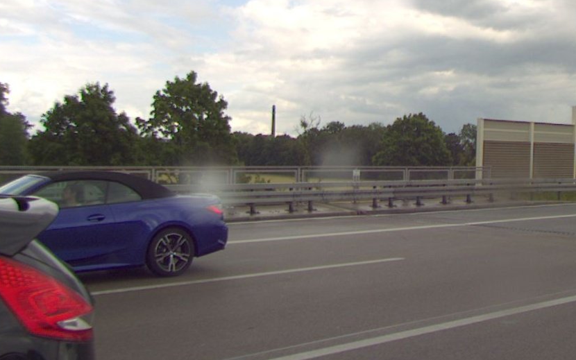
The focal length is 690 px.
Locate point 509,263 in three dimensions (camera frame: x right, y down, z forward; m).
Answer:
(3.26, 1.18, 9.85)

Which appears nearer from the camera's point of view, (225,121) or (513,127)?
(513,127)

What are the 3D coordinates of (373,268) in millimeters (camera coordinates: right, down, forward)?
(1210, 1201, 9608)

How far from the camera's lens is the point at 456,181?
2631cm

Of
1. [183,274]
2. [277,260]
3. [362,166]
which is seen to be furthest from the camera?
[362,166]

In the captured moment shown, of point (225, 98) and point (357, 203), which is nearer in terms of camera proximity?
point (357, 203)

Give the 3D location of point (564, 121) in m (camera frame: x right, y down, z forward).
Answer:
(14.91, -3.04, 35.69)

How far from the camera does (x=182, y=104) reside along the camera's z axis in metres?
54.9

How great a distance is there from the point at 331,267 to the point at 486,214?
421 inches

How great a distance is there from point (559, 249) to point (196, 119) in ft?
140

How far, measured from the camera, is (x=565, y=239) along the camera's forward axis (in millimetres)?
12957

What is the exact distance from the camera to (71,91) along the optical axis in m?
47.7

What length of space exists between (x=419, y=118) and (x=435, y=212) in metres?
52.8

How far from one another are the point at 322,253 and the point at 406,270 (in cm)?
232

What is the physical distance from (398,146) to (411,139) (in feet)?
4.91

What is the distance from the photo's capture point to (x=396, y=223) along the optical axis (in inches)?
649

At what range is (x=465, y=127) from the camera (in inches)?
2963

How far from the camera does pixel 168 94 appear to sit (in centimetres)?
5384

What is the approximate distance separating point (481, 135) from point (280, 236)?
20558 mm

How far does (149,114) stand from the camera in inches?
2145

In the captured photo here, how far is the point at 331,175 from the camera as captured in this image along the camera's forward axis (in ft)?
75.1

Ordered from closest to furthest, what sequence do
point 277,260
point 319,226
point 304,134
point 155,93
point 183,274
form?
point 183,274 → point 277,260 → point 319,226 → point 155,93 → point 304,134

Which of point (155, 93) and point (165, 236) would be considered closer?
point (165, 236)
